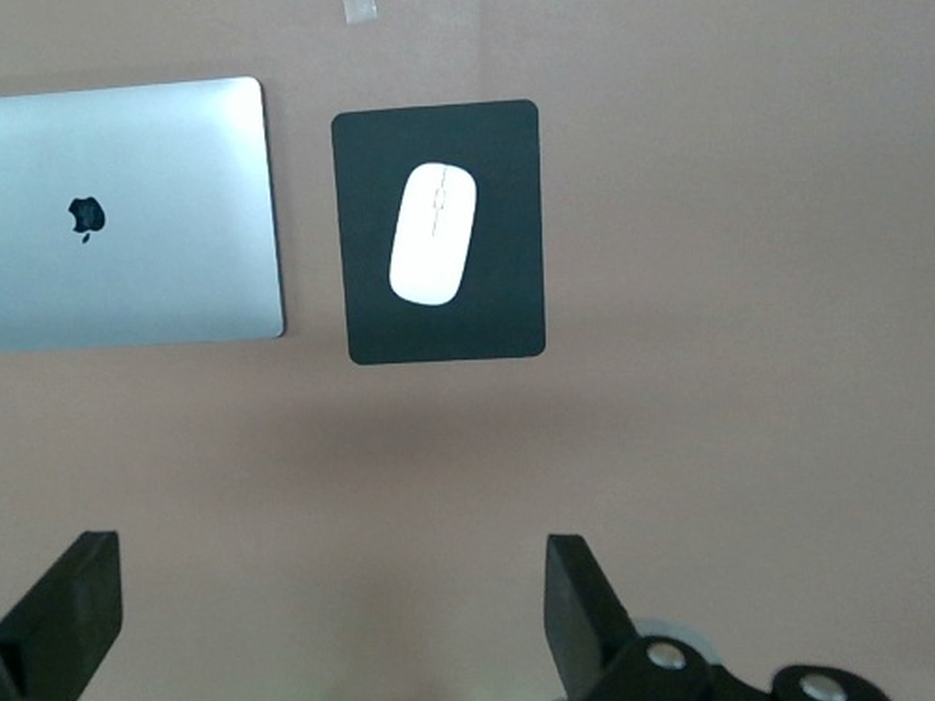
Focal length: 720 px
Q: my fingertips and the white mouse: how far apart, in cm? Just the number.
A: 43.5
